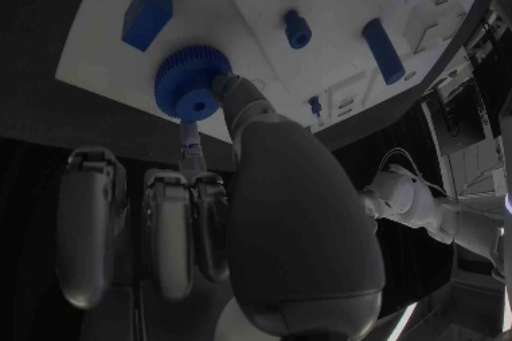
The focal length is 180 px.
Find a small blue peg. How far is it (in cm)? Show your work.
Location: (297, 31)
Edge pixels: (288, 12), (304, 46)
Size in pixels = √((304 - 288)² + (46 - 12)²) = 38 px
Real size ≈ 1.8 cm
Depth = focal length · real size / size in pixels = 180 · 1.8 / 38 = 8.5 cm
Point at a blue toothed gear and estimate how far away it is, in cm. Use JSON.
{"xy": [192, 81], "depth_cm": 11.9}
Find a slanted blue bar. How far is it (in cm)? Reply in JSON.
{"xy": [383, 50], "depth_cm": 9.0}
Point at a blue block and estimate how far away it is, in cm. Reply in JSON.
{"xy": [144, 10], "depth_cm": 5.6}
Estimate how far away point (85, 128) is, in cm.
15.3
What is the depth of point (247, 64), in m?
0.14
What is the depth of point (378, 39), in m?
0.09
